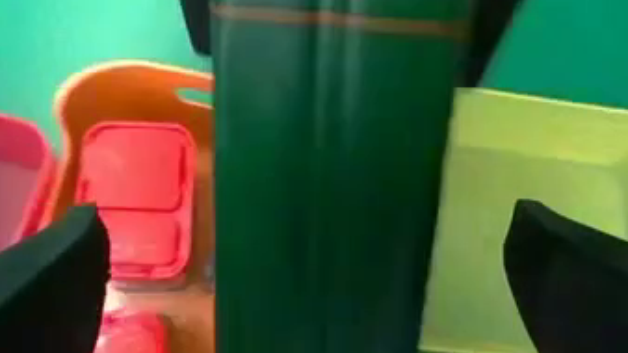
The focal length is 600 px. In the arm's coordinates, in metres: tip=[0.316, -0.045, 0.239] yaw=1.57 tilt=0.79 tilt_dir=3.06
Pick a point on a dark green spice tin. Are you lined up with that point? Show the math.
Dark green spice tin: at (337, 164)
Going straight down, the gripper lands at: (306, 234)
Offset right in the image ≈ -0.003 m
Offset up in the image ≈ -0.004 m
Image right, in the arm's axes = (cos(yaw), sin(yaw)) = (cos(1.57), sin(1.57)) = (0.001, 1.000)
Image up, in the arm's axes = (-sin(yaw), cos(yaw)) = (-1.000, 0.001)
Move = offset right · image right + offset up · image up = -0.003 · (0.001, 1.000) + (-0.004) · (-1.000, 0.001) = (0.004, -0.003) m
Goal = tip + move = (0.316, -0.045) + (0.004, -0.003) = (0.320, -0.048) m
Length of the move = √(0.004² + (-0.003)²) = 0.005 m
Lined up (within 0.02 m)? 0.005 < 0.02, so yes
